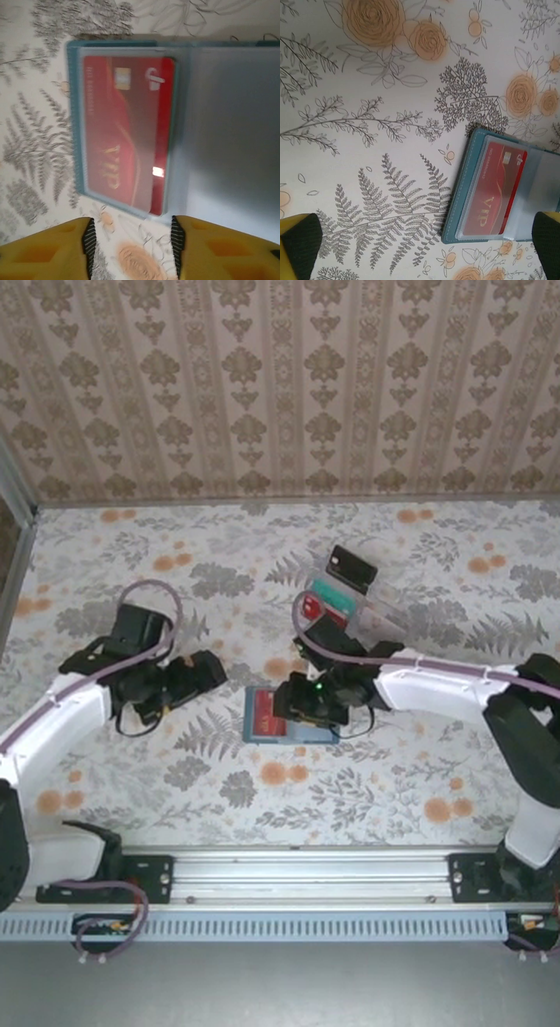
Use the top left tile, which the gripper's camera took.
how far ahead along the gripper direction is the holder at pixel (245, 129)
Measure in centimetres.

1.4

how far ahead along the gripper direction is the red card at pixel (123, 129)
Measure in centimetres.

4.6

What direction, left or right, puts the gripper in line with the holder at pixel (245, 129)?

right

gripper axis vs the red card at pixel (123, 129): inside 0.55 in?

no

